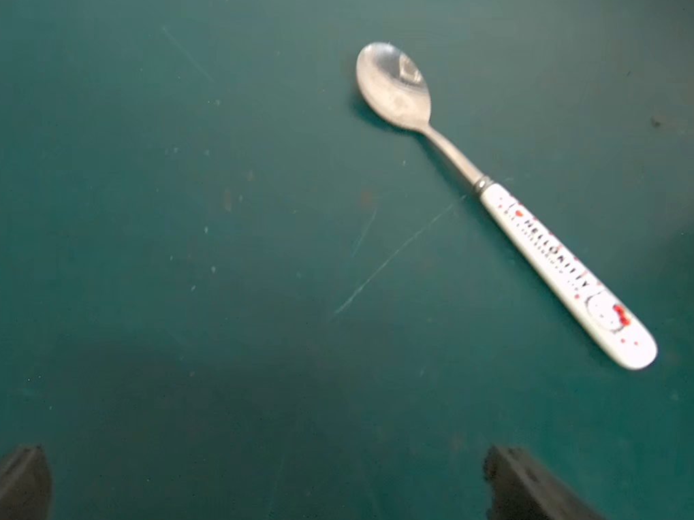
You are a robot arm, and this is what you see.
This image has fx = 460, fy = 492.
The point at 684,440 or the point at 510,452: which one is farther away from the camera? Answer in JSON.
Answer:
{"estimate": "point at 684,440"}
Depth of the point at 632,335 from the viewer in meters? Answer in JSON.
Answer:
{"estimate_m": 0.186}
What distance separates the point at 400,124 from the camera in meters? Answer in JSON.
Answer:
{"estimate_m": 0.232}
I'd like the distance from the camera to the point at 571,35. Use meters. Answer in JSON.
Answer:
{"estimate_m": 0.308}
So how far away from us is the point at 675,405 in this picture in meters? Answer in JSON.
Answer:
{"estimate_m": 0.187}
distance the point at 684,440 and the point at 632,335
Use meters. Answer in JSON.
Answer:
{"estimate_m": 0.034}
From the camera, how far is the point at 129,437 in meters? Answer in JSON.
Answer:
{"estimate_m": 0.139}
